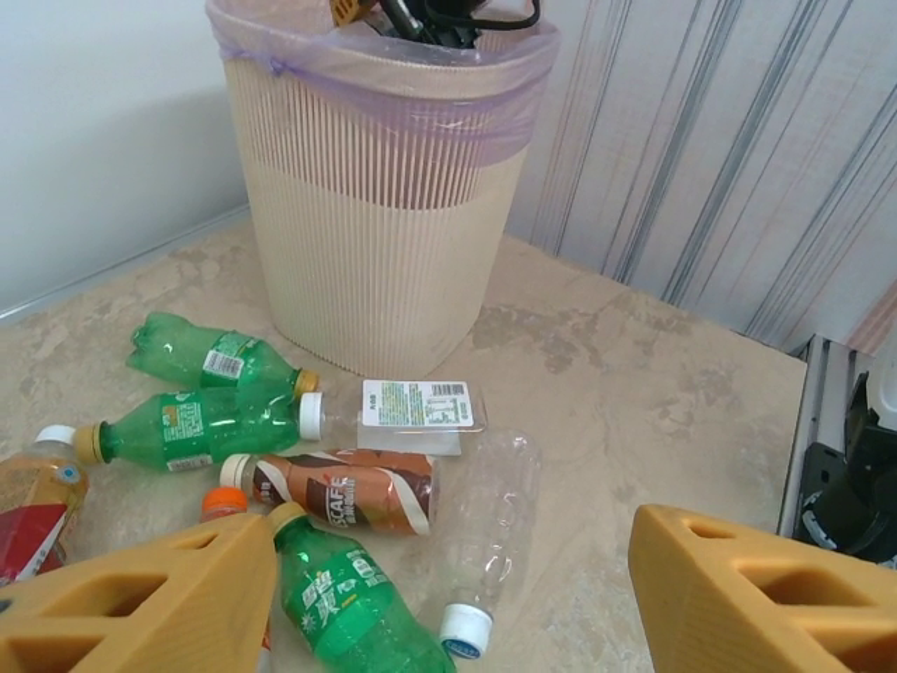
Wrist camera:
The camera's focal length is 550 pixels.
**From the hand camera, give the white cap at column 466, row 630's vertical offset from the gripper centerline.**
Down by 236 mm.

**Distance, please: fingertips to the green bottle at column 346, row 609.**
264 mm.

**By how much should the gripper move forward to bring its tips level with the white-capped bottle at column 484, row 536?**
200 mm.

